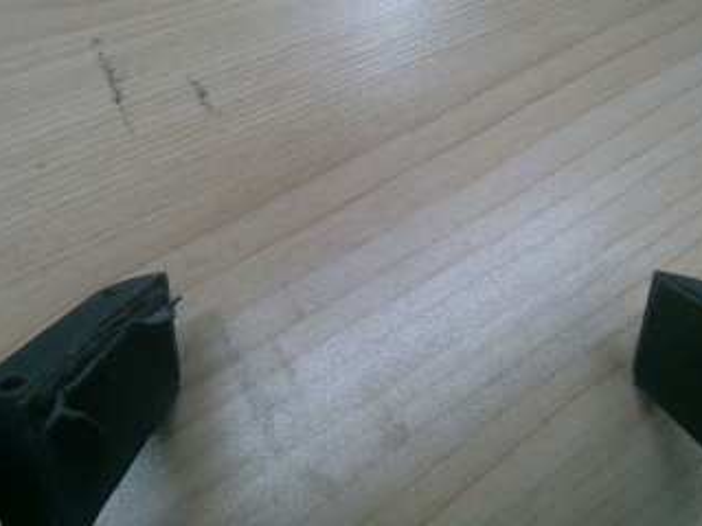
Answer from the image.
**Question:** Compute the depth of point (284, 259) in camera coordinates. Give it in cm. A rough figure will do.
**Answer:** Point (284, 259) sits 11 centimeters from the camera.

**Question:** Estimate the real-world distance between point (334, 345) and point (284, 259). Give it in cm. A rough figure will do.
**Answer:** The segment joining point (334, 345) and point (284, 259) has a length of 2 centimeters.

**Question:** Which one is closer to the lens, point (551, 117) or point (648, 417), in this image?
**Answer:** Of point (551, 117) and point (648, 417), nearest the camera position is point (648, 417).

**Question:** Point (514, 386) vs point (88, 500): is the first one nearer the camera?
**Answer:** No.

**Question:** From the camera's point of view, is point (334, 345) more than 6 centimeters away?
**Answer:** Yes.

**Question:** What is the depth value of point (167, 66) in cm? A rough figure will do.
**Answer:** Point (167, 66) sits 14 centimeters from the camera.

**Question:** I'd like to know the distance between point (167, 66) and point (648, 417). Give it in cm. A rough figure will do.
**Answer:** The estimated distance from point (648, 417) to point (167, 66) is 15 centimeters.

